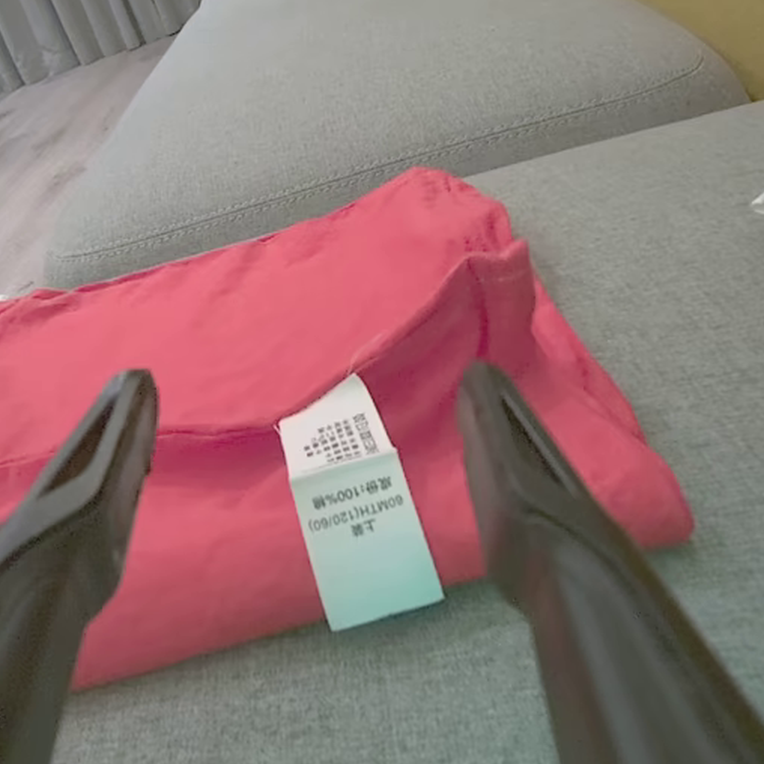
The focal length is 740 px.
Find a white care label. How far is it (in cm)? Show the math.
Pixel: (378, 582)
Opposite edges: (302, 517), (406, 484)
Apparent size = sqrt((406 - 302)**2 + (517 - 484)**2) = 109 px
Actual size ~ 2.5 cm
Distance from the camera = focal length * actual size / apparent size = 740 * 2.5 / 109 = 17.0 cm
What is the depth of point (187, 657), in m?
0.172
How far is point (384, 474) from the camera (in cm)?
16.7
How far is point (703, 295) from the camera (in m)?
0.221
